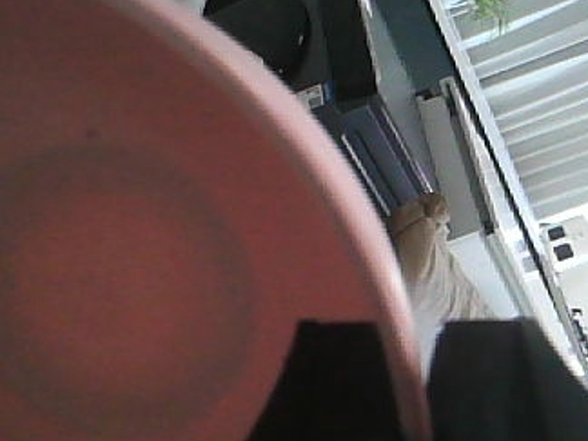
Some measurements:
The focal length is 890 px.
farther from camera: the spot at pixel x=8, y=86 than the spot at pixel x=265, y=78? (Y/N)
Answer:
Y
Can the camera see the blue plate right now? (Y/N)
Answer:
N
At which pixel can you see the pink plate, and how far away, in cm?
Answer:
x=64, y=278, 16.2 cm
